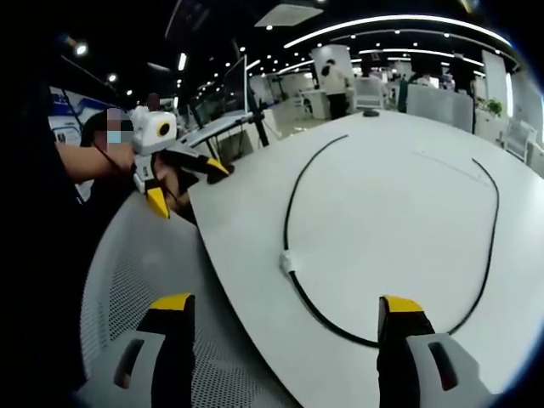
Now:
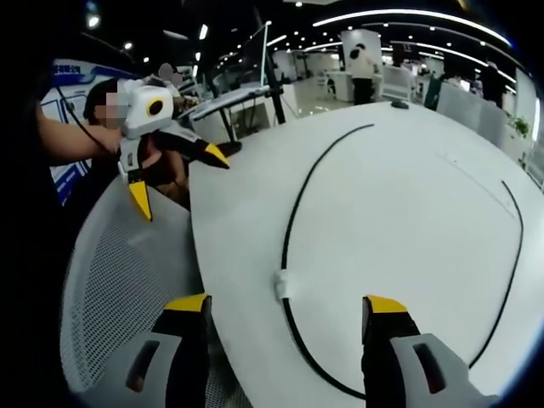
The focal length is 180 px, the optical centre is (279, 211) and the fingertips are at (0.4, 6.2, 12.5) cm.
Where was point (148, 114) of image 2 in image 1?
[158, 134]
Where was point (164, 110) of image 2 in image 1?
[170, 131]
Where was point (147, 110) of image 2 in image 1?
[157, 132]
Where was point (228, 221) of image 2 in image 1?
[229, 230]
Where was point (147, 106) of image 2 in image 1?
[157, 128]
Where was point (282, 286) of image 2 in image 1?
[287, 263]
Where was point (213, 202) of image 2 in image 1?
[215, 213]
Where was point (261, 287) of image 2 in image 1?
[269, 268]
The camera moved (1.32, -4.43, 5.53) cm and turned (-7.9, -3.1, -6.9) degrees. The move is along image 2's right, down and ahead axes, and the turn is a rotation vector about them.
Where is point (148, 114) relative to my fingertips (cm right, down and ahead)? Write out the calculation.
In image 1: (158, 134)
Lens distortion: too large to triangulate
Depth ~ 16.2 cm
Right of the camera ~ -17.1 cm
Down from the camera ~ -12.6 cm
Offset = (right, down, depth) - fingertips = (-17.1, -12.6, 16.2) - (0.4, 6.2, 12.5) = (-17.5, -18.8, 3.7) cm
Between the fingers? no
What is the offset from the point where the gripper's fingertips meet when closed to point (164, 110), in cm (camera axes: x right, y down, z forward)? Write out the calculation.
In image 1: (170, 131)
Lens distortion: too large to triangulate
Depth ~ 18.2 cm
Right of the camera ~ -16.0 cm
Down from the camera ~ -14.0 cm
Offset = (right, down, depth) - fingertips = (-16.0, -14.0, 18.2) - (0.4, 6.2, 12.5) = (-16.4, -20.2, 5.7) cm
Between the fingers? no
